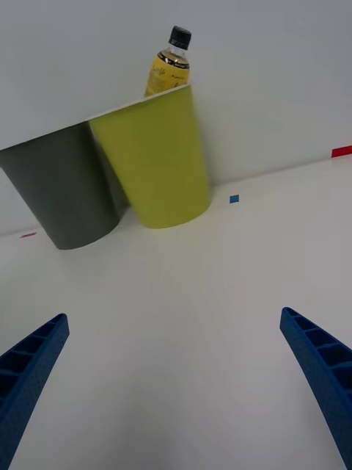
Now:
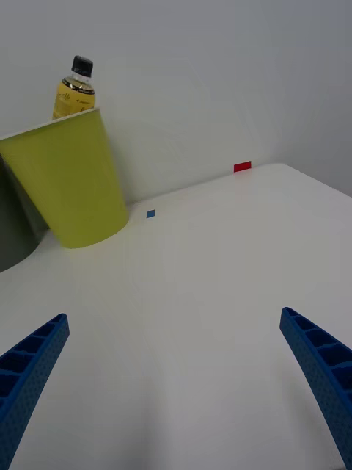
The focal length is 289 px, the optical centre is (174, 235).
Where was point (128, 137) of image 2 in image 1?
[217, 116]
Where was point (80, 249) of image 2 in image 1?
[160, 230]
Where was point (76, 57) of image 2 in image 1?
[175, 28]
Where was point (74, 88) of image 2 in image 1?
[169, 62]
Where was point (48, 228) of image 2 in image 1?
[130, 205]
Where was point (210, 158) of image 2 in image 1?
[306, 140]
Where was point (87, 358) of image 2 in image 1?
[169, 347]
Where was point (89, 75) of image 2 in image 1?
[185, 47]
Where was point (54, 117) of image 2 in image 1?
[147, 93]
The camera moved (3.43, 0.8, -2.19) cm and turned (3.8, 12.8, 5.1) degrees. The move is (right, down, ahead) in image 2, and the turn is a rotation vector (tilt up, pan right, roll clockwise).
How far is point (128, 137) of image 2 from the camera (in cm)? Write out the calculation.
In image 1: (217, 116)
Lens distortion: small
Corrected for the turn = (217, 116) rotated by (-3.8, -12.8, -5.1) degrees = (142, 138)
Disparity in x = 142 - 128 = 14 px
Pixels from centre = 142 - 174 = -32 px
Depth = (focal length × move right - pixels from centre × move ahead) / disparity = (289 × 3.43 - (-32) × (-2.19)) / 14 = (991.27 - 70.08) / 14 = 921.19 / 14 = 65.8 cm
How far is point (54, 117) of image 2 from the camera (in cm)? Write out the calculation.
In image 1: (147, 93)
Lens distortion: small
Corrected for the turn = (147, 93) rotated by (-3.8, -12.8, -5.1) degrees = (69, 115)
Disparity in x = 69 - 54 = 15 px
Pixels from centre = 69 - 174 = -105 px
Depth = (focal length × move right - pixels from centre × move ahead) / disparity = (289 × 3.43 - (-105) × (-2.19)) / 15 = (991.27 - 229.95) / 15 = 761.32 / 15 = 50.8 cm
